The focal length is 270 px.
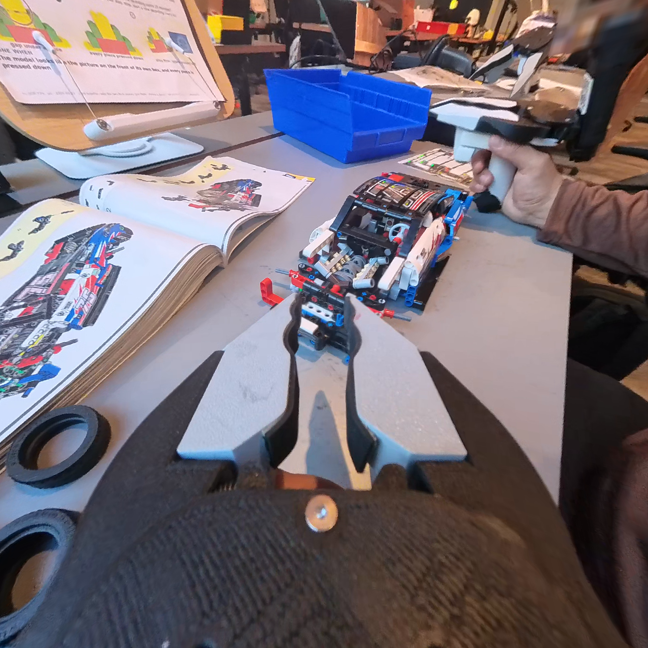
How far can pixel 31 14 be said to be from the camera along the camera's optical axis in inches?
11.56

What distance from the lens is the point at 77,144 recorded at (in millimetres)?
326

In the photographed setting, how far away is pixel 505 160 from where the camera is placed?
0.343 meters

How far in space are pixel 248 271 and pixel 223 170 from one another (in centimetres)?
27.7

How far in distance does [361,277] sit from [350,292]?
0.051 feet

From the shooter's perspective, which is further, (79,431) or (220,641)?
(79,431)

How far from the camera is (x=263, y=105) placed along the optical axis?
10.662ft

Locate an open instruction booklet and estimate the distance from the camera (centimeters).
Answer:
(140, 245), 24.5 centimeters

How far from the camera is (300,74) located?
0.613m

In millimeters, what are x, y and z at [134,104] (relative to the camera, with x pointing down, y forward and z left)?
(-297, 367, 256)

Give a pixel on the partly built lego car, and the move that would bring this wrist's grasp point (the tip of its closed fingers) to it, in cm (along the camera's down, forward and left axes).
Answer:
(385, 224), offset (-8.2, 11.2, -6.1)

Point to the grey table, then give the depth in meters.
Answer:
(491, 315), 0.260 meters

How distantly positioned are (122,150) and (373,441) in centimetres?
61.9

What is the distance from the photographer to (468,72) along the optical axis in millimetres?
729

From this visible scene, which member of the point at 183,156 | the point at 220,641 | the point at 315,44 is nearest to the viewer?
the point at 220,641

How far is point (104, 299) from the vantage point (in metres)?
0.215

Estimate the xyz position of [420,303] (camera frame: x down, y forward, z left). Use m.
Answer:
(-0.019, 0.251, -0.089)

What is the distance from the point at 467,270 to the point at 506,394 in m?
0.156

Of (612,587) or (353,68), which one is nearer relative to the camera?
(612,587)

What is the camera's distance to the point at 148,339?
8.41 inches
